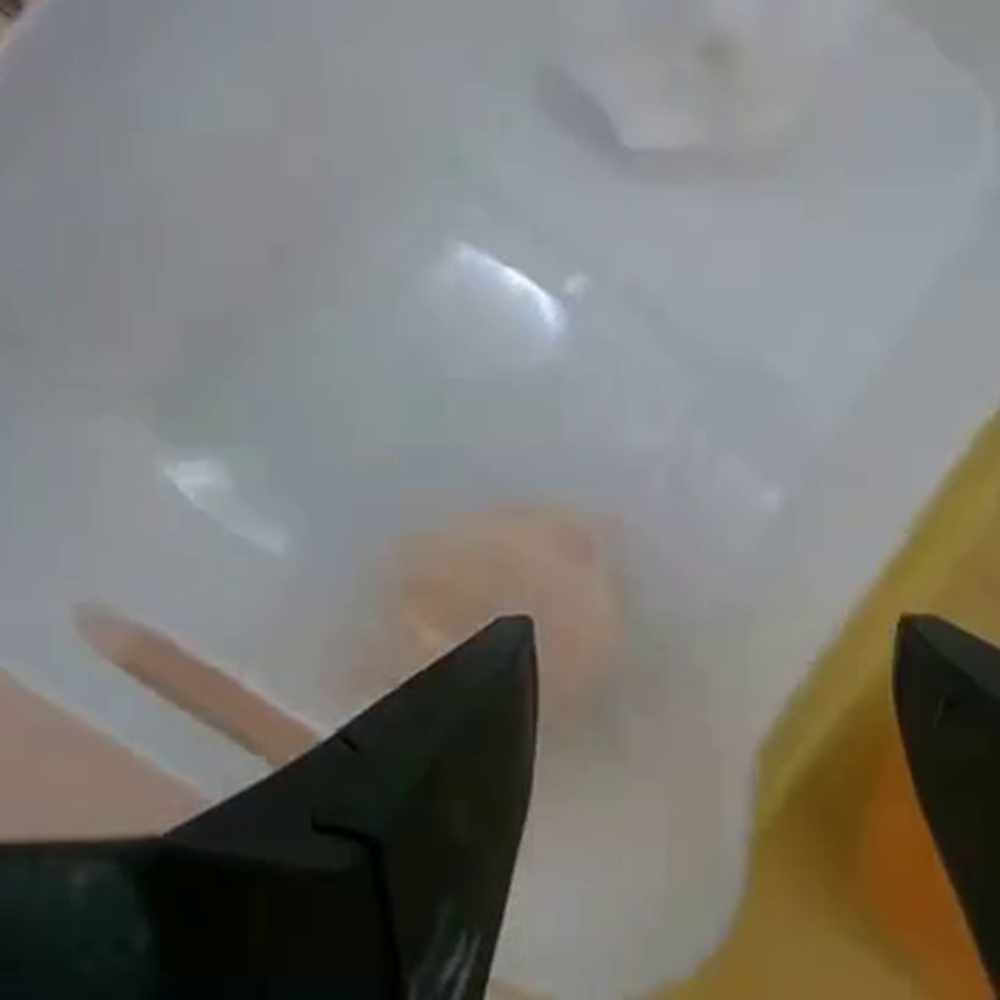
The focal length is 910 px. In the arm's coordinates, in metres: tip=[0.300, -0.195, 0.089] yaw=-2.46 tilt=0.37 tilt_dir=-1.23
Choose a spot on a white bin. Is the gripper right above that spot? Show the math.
White bin: pixel (429, 362)
Going straight down, the gripper lands at: (624, 584)
Error right in the picture: about -0.041 m
Error up in the picture: about 0.048 m
Picture right, in the arm's axes = (cos(yaw), sin(yaw)) = (cos(-2.46), sin(-2.46)) = (-0.777, -0.630)
Picture up, in the arm's axes = (-sin(yaw), cos(yaw)) = (0.630, -0.777)
Move = error right * picture right + error up * picture up = -0.041 * (-0.777, -0.630) + 0.048 * (0.630, -0.777) = (0.062, -0.011) m
New position = tip + move = (0.300, -0.195) + (0.062, -0.011) = (0.362, -0.206) m
Distance to move = sqrt(0.062^2 + (-0.011)^2) = 0.063 m
Lined up (within 0.02 m)? 0.063 >= 0.02, so no
